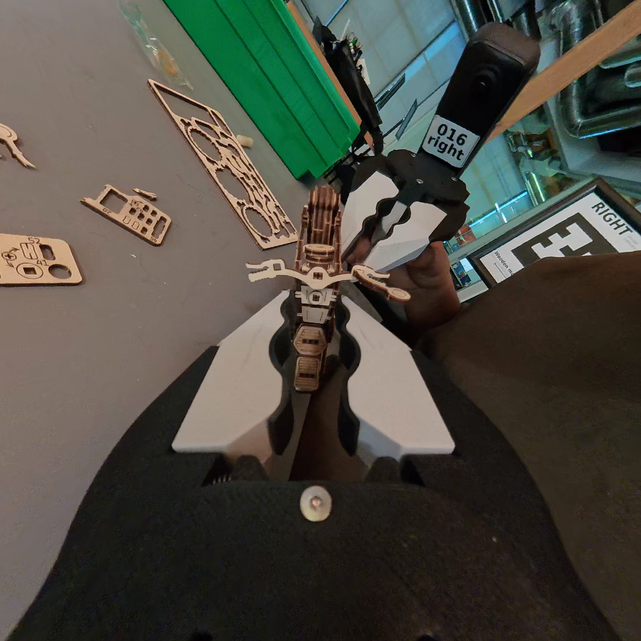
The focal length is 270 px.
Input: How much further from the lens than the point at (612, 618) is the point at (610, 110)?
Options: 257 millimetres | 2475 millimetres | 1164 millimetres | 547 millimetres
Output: 2475 millimetres
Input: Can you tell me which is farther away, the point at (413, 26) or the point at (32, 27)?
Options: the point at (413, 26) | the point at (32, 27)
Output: the point at (413, 26)
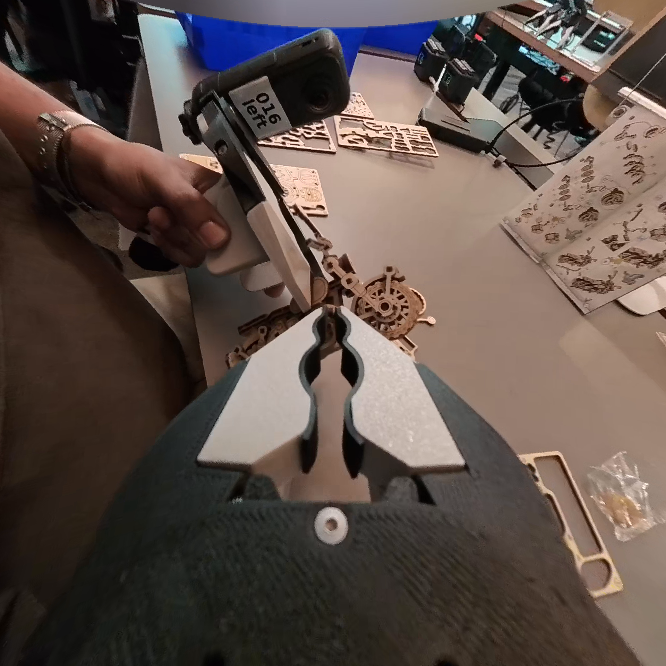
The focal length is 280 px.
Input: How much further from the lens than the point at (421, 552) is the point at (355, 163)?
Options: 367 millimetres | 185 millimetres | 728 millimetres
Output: 367 millimetres
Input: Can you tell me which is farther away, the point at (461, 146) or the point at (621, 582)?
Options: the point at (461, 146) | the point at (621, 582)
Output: the point at (461, 146)
